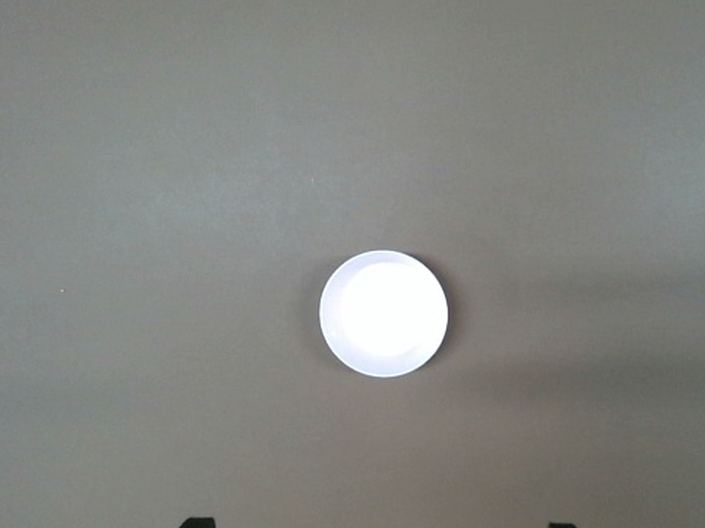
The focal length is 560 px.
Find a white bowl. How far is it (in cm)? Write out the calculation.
Position in the image: (382, 302)
Edges: (339, 268), (429, 358)
Size in pixels = √((429 - 339)² + (358 - 268)²) = 127 px
Physical size ≈ 12.1 cm
Depth = focal length × physical size / size in pixels = 560 × 12.1 / 127 = 53.4 cm
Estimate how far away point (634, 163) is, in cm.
53.1
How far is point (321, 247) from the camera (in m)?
0.557
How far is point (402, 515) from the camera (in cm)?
60.7
